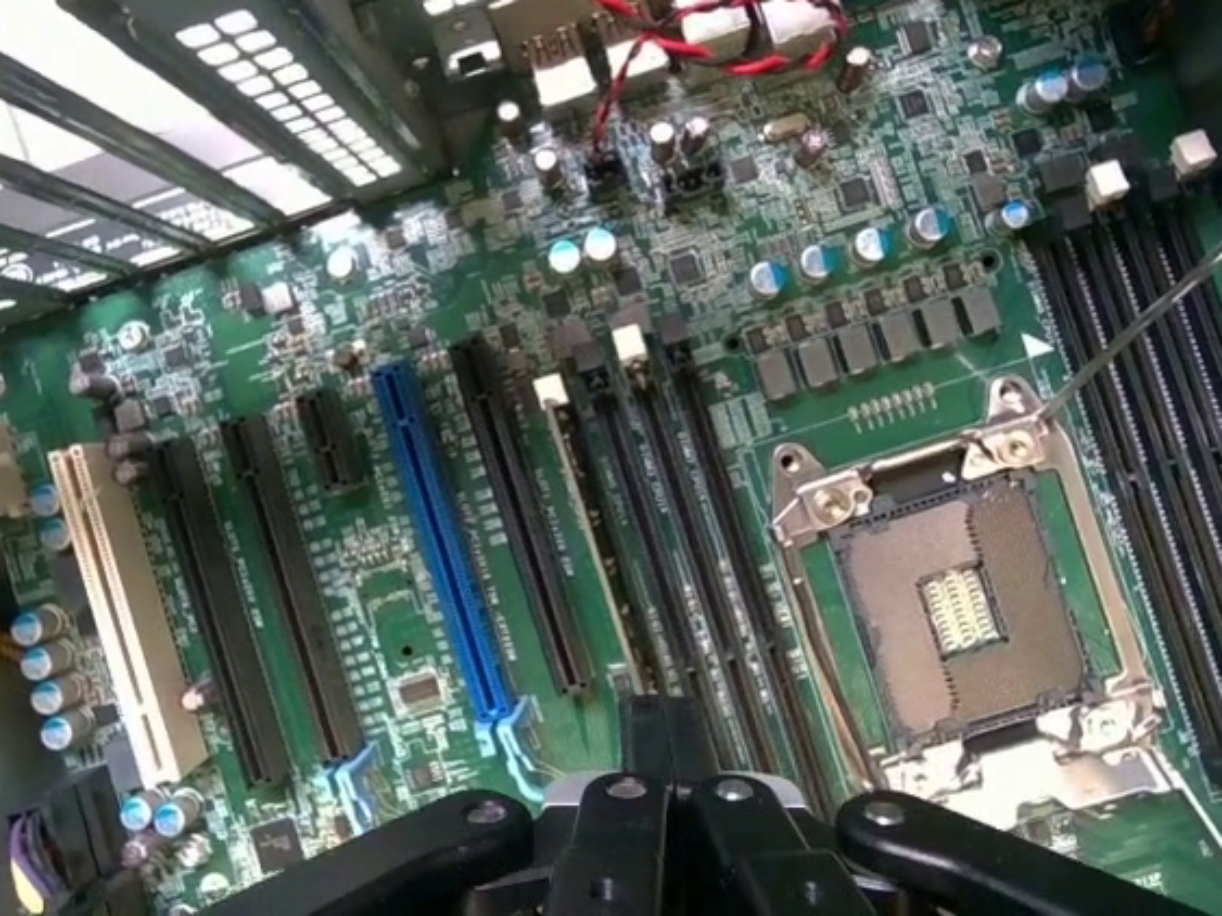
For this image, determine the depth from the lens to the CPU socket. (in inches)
8.3
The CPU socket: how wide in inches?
3.1
